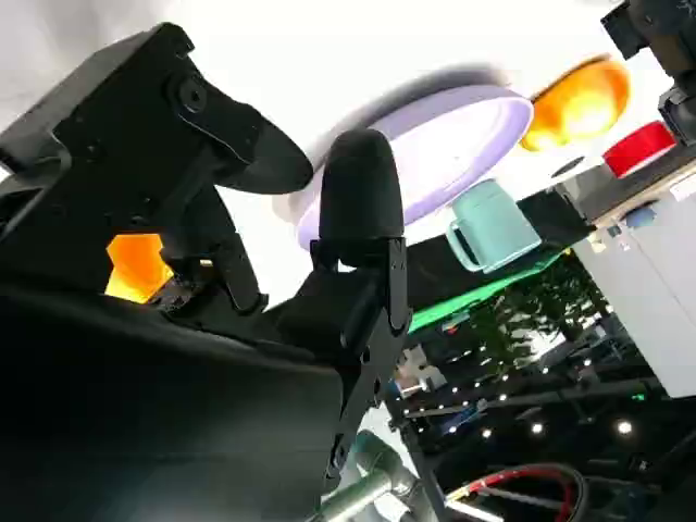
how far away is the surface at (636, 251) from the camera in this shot The surface at (636, 251) sits about 2.254 m away.
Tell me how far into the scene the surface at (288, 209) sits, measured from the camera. Looks like 0.311 m.
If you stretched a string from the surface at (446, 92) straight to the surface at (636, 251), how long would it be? Close to 2.503 m.
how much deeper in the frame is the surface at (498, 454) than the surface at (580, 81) Approximately 4.514 m.
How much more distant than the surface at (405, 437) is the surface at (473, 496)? 3.975 m, approximately.
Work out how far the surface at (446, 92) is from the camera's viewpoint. Estimated at 0.238 m.
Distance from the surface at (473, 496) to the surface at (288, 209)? Around 5.458 m, point to point.
